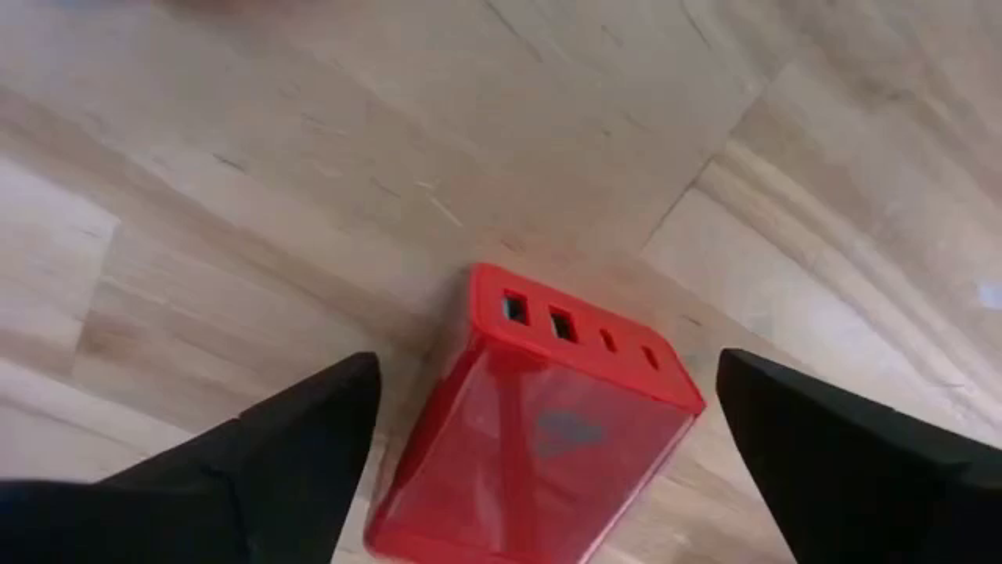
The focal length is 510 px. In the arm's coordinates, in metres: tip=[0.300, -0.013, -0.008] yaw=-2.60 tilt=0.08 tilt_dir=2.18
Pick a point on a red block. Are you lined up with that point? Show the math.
Red block: pixel (542, 423)
Going straight down, the gripper lands at: (560, 367)
Error right in the image ~ -0.005 m
Error up in the image ~ 0.004 m
Image right, in the arm's axes = (cos(yaw), sin(yaw)) = (cos(-2.60), sin(-2.60)) = (-0.857, -0.516)
Image up, in the arm's axes = (-sin(yaw), cos(yaw)) = (0.516, -0.857)
Move = error right * image right + error up * image up = -0.005 * (-0.857, -0.516) + 0.004 * (0.516, -0.857) = (0.006, -0.001) m
Goal = tip + move = (0.300, -0.013) + (0.006, -0.001) = (0.306, -0.014) m
Length of the move = sqrt(0.006**2 + (-0.001)**2) = 0.006 m
Lined up (within 0.02 m)? 0.006 < 0.02, so yes
